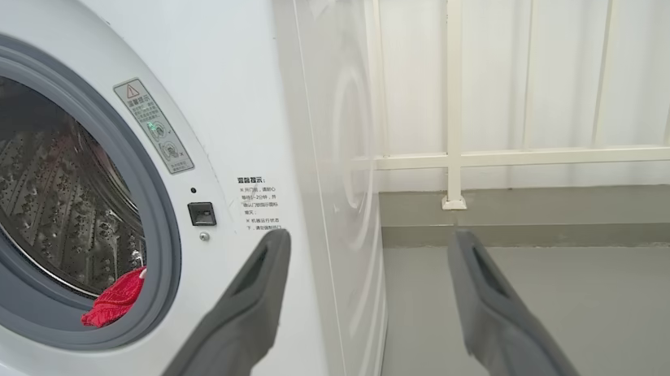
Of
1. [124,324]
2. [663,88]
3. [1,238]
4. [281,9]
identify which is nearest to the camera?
[281,9]

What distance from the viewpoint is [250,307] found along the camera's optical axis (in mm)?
78

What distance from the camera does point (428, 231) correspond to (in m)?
1.100

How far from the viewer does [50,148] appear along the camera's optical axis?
67.3 cm

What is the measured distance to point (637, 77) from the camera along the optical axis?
101.9 centimetres

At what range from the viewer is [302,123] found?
0.311 meters

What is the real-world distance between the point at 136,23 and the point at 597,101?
1.142m

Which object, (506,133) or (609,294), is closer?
(609,294)

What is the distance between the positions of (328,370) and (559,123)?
1.040m

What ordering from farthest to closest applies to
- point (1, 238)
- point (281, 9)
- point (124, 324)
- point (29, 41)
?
1. point (1, 238)
2. point (124, 324)
3. point (29, 41)
4. point (281, 9)

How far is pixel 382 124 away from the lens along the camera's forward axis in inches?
45.30

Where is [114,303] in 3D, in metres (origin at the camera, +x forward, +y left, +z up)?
(0.463, 0.253, -0.132)

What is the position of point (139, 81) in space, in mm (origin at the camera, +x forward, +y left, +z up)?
(318, 157, 85)

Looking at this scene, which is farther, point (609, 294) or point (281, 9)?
point (609, 294)

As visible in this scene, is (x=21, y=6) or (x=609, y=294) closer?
(x=21, y=6)

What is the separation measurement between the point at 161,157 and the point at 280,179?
115mm

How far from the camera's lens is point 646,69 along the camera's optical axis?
1008 mm

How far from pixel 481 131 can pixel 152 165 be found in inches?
39.93

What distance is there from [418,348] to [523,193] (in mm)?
679

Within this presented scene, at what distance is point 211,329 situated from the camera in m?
0.073

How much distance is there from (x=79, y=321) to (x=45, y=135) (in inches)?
13.66

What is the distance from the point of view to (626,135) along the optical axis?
108.2 centimetres

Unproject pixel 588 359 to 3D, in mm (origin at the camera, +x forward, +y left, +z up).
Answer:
(709, -466, -317)
